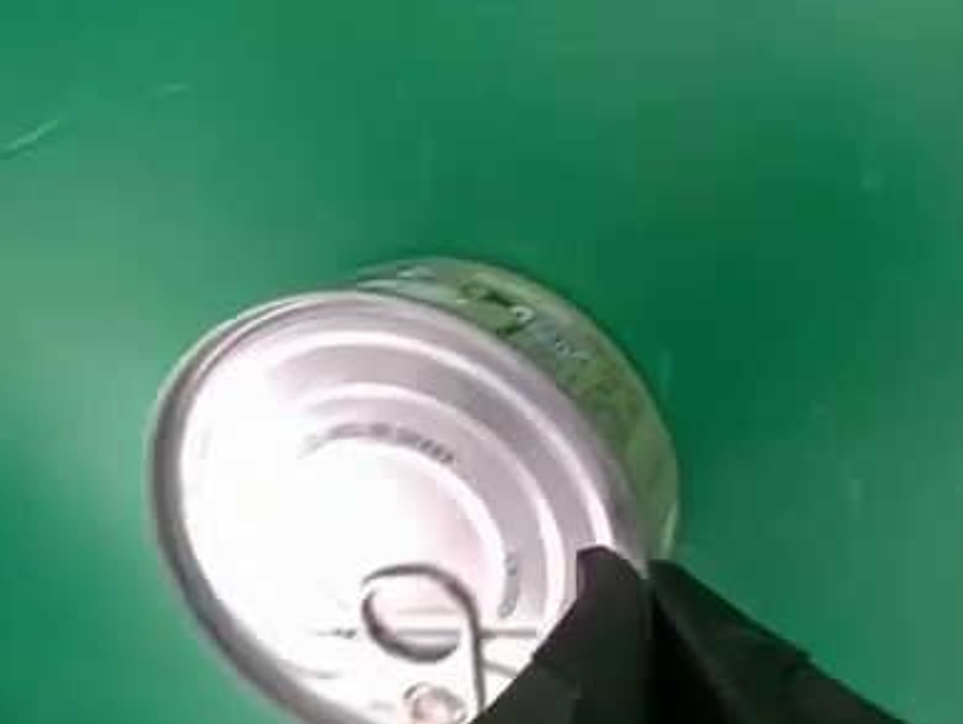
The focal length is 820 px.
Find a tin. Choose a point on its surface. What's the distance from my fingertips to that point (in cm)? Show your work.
Where the fingertips would meet: pixel (648, 593), depth ≈ 10.9 cm
Tin: pixel (410, 433), depth ≈ 12.5 cm
Forward = object depth − fingertip depth = 12.5 − 10.9 = 1.6 cm
Right of the fingertips ≈ -3.5 cm
Down from the fingertips ≈ -2.2 cm
Distance = √(forward² + right² + down²) = √(1.6² + (-3.5)² + (-2.2)²) = 4.4 cm
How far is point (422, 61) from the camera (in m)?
0.131
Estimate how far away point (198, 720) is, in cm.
21.5
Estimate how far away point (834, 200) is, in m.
0.121
